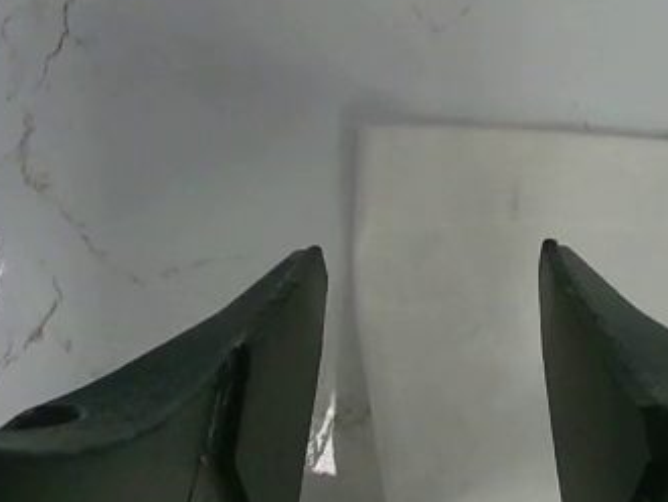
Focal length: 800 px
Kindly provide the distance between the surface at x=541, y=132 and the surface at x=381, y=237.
roughly 0.050 m
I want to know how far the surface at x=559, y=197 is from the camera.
Roughly 0.200 m from the viewpoint.
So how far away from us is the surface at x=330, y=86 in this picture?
Looks like 0.178 m.
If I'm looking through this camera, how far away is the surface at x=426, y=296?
It's 0.194 m away.
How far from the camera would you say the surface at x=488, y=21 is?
The surface at x=488, y=21 sits about 0.186 m away.
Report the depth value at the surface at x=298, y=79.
Roughly 0.176 m.
